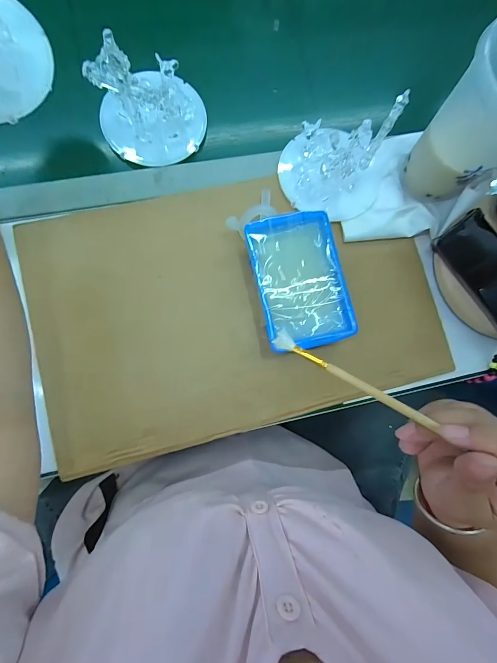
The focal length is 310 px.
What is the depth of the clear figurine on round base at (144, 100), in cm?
37.8
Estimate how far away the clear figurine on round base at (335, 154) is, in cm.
37.3
